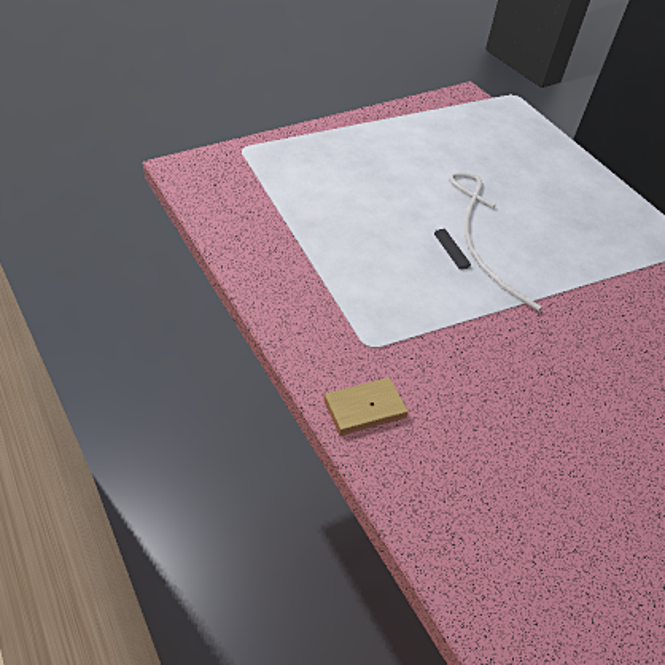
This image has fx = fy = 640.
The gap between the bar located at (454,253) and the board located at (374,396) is 18.3 centimeters.
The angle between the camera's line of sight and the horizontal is 47°.
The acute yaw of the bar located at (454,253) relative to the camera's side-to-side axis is 70°.
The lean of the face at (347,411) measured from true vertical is 90°.
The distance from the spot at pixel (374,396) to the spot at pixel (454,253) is 22.6 centimeters.
